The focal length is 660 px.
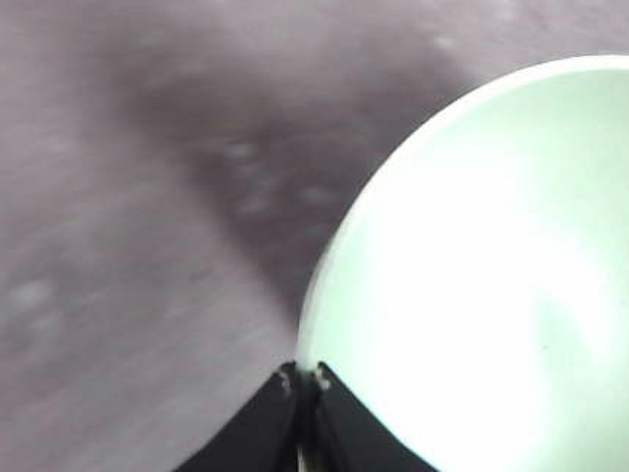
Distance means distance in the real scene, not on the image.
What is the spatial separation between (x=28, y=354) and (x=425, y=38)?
26.2 cm

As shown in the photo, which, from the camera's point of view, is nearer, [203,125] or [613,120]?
[613,120]

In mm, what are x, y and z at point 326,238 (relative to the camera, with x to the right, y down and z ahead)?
(6, 1, 338)

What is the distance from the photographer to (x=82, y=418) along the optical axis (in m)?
0.312

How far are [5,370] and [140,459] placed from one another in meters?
0.078

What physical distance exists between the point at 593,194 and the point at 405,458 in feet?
0.369

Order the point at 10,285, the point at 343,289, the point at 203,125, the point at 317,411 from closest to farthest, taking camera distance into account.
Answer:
the point at 317,411 → the point at 343,289 → the point at 10,285 → the point at 203,125

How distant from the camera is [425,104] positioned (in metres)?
0.358

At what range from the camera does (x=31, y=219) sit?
0.334m

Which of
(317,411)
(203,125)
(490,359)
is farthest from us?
(203,125)

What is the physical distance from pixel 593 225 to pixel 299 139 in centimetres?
19.4

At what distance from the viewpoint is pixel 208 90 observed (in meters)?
0.354

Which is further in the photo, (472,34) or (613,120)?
(472,34)

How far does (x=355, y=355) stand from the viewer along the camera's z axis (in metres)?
0.165

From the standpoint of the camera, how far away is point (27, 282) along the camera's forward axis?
0.326 metres

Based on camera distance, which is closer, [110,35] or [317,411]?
[317,411]

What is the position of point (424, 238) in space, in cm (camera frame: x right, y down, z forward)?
(2.9, 0.1, 17.5)

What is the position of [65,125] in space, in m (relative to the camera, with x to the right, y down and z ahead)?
(-0.129, -0.057, 0.346)

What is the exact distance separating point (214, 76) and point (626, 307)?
0.799 feet

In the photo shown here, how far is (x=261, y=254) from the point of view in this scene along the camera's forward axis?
0.334 meters

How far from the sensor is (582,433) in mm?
184

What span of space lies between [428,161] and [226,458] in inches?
3.69

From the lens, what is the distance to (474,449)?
0.589ft
